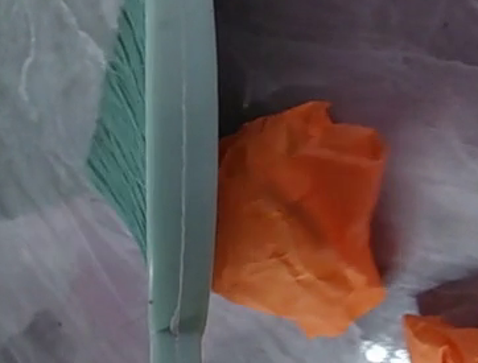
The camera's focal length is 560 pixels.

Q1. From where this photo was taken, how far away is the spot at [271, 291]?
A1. 0.142 m

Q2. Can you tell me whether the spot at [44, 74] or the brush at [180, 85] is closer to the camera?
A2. the brush at [180, 85]

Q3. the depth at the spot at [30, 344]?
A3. 0.303 m

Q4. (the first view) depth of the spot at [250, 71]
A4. 0.145 m

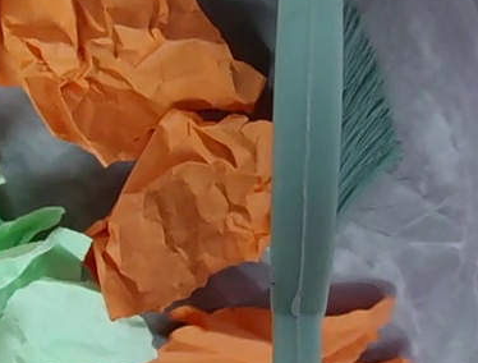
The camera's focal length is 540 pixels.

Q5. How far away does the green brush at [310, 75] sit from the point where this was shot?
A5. 0.073 m

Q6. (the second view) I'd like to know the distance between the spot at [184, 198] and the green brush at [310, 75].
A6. 0.091 m

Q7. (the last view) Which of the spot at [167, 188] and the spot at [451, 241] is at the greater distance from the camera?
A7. the spot at [451, 241]

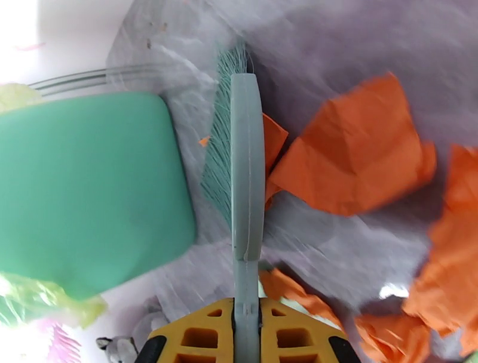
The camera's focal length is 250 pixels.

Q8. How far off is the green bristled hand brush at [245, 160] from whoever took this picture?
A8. 0.076 m

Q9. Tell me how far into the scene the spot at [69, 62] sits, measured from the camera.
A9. 0.360 m

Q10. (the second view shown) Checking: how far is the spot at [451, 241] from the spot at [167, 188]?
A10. 0.132 m

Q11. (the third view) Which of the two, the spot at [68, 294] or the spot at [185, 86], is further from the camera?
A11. the spot at [185, 86]

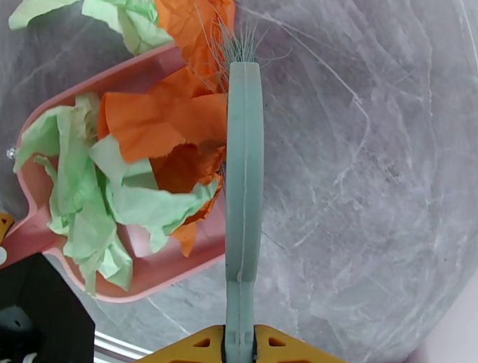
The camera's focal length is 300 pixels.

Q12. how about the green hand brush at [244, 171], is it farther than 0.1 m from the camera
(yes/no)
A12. no

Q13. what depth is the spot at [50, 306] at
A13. 0.076 m

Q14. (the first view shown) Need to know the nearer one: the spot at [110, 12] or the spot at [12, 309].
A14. the spot at [110, 12]

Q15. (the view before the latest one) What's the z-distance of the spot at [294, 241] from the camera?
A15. 0.143 m

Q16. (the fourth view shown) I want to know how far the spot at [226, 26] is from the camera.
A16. 0.168 m

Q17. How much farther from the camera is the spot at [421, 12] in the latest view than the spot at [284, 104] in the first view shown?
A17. 0.050 m

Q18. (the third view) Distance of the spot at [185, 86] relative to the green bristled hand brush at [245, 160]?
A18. 0.147 m

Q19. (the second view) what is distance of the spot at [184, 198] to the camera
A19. 0.159 m

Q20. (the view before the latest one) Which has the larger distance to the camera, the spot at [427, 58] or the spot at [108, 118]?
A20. the spot at [108, 118]

